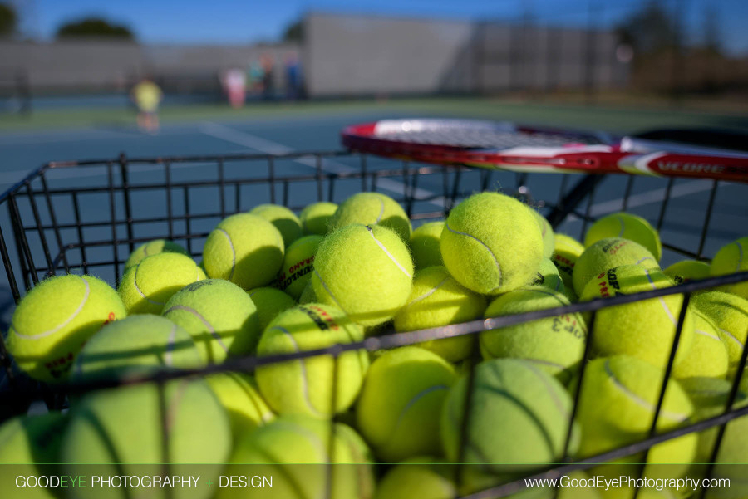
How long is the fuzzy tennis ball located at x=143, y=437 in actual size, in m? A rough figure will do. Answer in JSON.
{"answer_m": 0.07}
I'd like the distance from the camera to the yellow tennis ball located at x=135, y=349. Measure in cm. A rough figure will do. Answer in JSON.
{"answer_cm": 33}
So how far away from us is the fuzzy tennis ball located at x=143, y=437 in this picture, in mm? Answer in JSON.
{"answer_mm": 310}
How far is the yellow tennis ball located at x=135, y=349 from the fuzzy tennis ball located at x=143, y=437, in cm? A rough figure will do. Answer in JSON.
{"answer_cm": 4}
